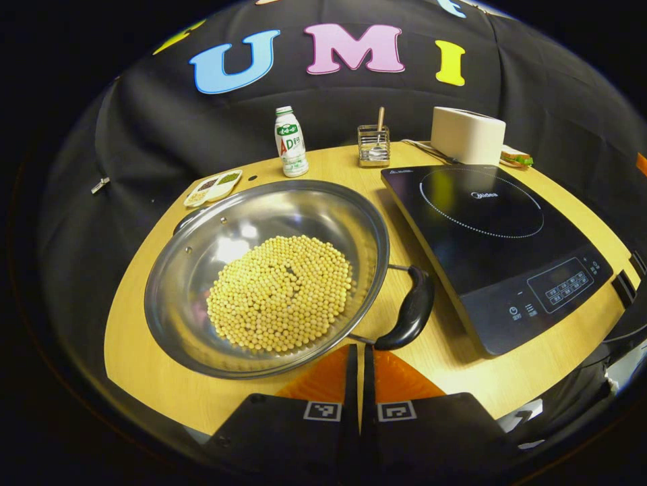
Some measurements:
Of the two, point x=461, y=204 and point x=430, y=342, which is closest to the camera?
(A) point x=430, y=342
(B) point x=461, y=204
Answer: (A) point x=430, y=342
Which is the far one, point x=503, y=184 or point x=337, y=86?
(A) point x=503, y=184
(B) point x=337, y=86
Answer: (B) point x=337, y=86
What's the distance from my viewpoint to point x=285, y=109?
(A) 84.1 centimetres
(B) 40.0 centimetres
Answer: (B) 40.0 centimetres
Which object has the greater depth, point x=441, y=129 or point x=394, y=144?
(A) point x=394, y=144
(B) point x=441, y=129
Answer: (A) point x=394, y=144
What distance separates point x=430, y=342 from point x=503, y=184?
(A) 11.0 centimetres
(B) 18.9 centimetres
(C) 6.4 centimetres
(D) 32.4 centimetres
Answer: (D) 32.4 centimetres
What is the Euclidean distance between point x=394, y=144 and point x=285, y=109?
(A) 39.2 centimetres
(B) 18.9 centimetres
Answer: (A) 39.2 centimetres
